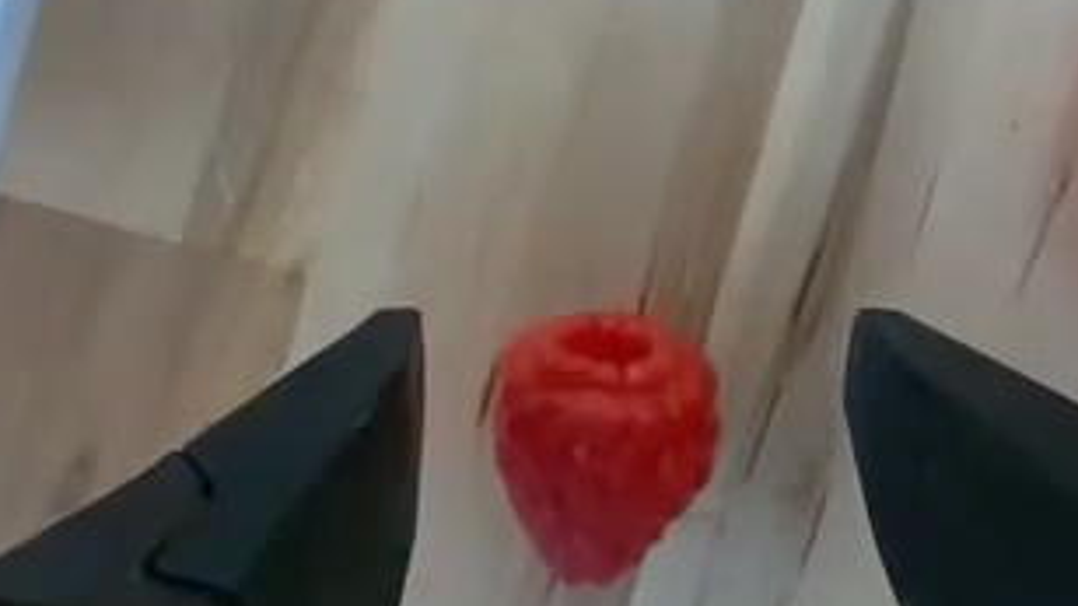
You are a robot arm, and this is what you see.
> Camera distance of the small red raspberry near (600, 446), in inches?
About 4.3 inches.
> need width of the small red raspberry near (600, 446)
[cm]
About 2.2 centimetres.
